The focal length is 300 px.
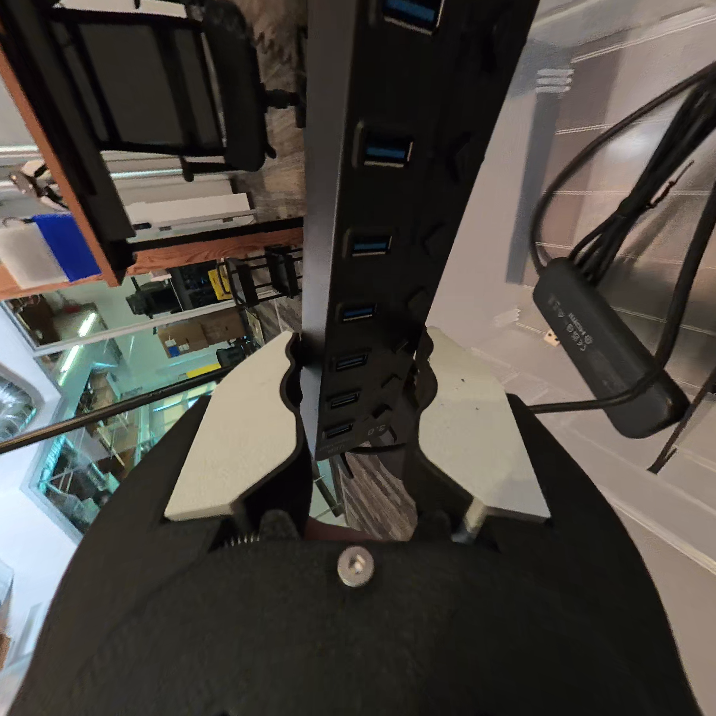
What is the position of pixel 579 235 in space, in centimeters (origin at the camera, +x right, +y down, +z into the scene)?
(15.3, -8.4, 20.7)

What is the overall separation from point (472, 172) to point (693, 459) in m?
0.187

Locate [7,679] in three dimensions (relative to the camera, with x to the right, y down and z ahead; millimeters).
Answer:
(-2401, 2200, 2057)

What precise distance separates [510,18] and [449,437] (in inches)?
3.66

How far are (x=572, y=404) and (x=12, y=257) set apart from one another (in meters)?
1.440

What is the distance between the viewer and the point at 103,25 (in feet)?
3.834

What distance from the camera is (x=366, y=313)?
10.1 centimetres

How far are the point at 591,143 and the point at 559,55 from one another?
59 millimetres

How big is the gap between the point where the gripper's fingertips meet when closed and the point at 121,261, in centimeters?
139.5

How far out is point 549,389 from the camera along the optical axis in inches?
8.11

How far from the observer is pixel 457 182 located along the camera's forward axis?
0.274ft

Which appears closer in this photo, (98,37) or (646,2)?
(646,2)

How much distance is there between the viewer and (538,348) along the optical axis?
24.0 cm

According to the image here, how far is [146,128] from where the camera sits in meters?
1.383

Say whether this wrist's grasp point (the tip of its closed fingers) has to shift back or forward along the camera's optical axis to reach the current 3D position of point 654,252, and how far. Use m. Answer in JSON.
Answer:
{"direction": "forward", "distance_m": 0.036}

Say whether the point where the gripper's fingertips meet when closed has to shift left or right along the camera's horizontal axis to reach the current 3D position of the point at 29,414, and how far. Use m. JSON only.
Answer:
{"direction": "left", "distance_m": 2.749}

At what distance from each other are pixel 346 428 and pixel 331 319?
2.50 inches

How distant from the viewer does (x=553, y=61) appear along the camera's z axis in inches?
7.39

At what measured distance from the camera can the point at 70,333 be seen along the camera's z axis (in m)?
4.324

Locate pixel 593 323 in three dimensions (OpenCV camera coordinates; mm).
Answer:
(141, -21, 179)

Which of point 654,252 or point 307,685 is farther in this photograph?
point 654,252

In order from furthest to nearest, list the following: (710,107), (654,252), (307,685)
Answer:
(654,252) > (710,107) > (307,685)

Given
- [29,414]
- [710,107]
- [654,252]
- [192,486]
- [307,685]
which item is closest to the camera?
[307,685]

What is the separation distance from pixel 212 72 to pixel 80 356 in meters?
4.114

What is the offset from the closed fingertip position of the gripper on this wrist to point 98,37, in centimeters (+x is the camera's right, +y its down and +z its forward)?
(-102.2, -125.3, 104.1)

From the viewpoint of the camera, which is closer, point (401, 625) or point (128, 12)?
point (401, 625)

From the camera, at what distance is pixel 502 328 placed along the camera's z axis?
26.6 centimetres
